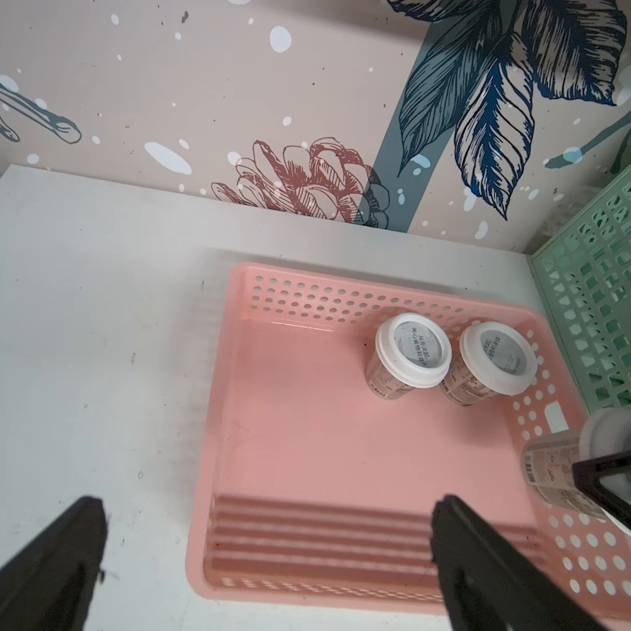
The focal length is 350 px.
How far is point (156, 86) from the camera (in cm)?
42.3
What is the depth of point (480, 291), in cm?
50.8
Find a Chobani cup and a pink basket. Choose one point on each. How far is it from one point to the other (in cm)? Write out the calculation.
Chobani cup: pixel (410, 360), depth ≈ 34.1 cm
Pink basket: pixel (329, 467), depth ≈ 34.4 cm
Difference across the image ≈ 12.4 cm
Depth difference = 34.4 - 34.1 = 0.3 cm
Total distance = √(difference across the image² + depth difference²) = √(12.4² + 0.3²) = 12.4 cm
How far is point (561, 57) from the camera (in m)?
0.385
